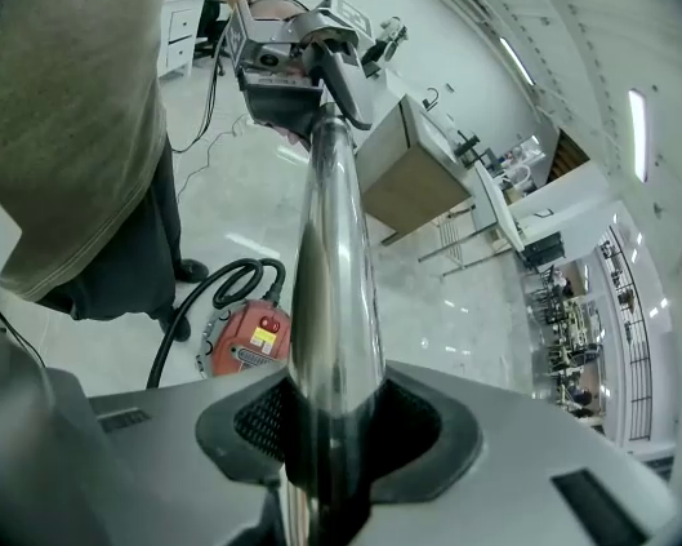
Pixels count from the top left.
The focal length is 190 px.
<question>Please report the distance between the lens and the spot at (493, 338).
[A] 2.1 meters
[B] 1.1 meters
[C] 4.0 meters</question>
<answer>[A] 2.1 meters</answer>
<question>Please tell me whether the cleaner at (253, 336) or the spot at (224, 280) is farther from the camera.
[A] the spot at (224, 280)
[B] the cleaner at (253, 336)</question>
<answer>[A] the spot at (224, 280)</answer>
<question>the spot at (509, 276) or the spot at (400, 261) nearer to camera
[A] the spot at (400, 261)
[B] the spot at (509, 276)</question>
<answer>[A] the spot at (400, 261)</answer>
<question>Order the spot at (489, 341) and the spot at (508, 190) by distance to the camera: which is closest?
[A] the spot at (508, 190)
[B] the spot at (489, 341)</question>
<answer>[B] the spot at (489, 341)</answer>
